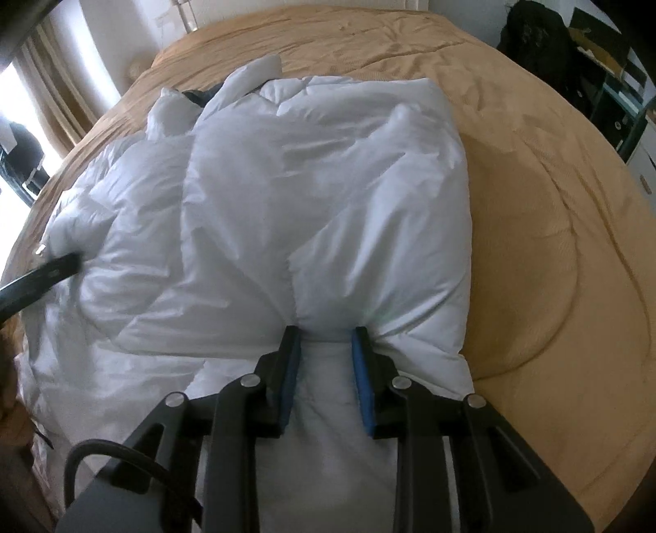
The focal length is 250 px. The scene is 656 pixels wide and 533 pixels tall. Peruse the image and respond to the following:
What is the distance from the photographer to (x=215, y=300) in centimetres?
12.0

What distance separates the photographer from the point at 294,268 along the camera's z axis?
0.117m

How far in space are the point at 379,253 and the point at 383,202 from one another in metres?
0.026

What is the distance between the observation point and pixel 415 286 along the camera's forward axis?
0.103m

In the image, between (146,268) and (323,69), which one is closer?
(146,268)

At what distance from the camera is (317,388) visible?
0.105 metres

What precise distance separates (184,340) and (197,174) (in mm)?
106

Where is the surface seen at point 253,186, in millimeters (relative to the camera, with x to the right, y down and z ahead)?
(-40, -48, 133)

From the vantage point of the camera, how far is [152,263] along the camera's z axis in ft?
0.434

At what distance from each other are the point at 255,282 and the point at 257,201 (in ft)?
0.147

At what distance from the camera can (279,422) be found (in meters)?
0.061

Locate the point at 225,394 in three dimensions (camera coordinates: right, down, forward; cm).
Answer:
(-3.0, 3.7, 6.5)

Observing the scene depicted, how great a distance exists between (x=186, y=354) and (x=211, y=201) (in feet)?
0.295

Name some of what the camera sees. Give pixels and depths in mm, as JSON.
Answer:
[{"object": "jacket", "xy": [328, 197], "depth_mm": 126}]

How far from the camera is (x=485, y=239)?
0.140 meters

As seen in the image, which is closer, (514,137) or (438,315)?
(438,315)

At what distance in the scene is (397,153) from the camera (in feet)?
0.391

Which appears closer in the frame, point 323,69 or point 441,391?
point 441,391
